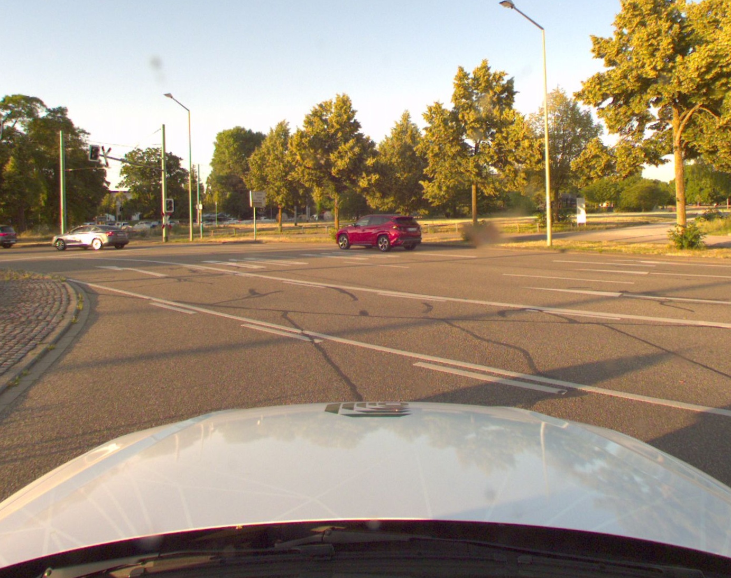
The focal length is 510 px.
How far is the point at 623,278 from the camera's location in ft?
39.6

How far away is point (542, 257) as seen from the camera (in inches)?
712

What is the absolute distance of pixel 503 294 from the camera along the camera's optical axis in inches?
390

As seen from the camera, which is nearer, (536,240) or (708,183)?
(536,240)

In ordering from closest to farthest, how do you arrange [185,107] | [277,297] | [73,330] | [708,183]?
[73,330] < [277,297] < [185,107] < [708,183]

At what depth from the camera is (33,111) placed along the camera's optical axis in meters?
44.5

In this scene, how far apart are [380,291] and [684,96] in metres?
16.1

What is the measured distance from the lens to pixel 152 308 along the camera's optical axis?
343 inches

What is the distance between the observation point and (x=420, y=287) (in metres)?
10.9

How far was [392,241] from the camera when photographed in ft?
72.6

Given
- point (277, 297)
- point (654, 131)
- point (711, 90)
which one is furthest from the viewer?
point (654, 131)

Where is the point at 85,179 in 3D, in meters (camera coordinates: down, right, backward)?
(-12.06, -31.38, -55.88)

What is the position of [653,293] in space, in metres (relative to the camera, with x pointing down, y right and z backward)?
(0.06, 5.41, -9.85)

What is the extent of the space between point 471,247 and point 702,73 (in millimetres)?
11464

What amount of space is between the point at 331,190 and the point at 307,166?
3080mm

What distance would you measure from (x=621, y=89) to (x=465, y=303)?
47.6 feet

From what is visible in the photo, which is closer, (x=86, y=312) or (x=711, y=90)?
(x=86, y=312)

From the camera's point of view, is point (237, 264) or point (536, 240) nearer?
point (237, 264)

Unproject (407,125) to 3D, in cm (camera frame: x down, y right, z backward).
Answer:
(-1265, 333, -3893)

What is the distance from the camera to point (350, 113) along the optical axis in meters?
32.3

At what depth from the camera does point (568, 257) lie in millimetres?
18079

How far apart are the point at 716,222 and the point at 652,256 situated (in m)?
14.8

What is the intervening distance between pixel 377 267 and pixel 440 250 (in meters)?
7.59
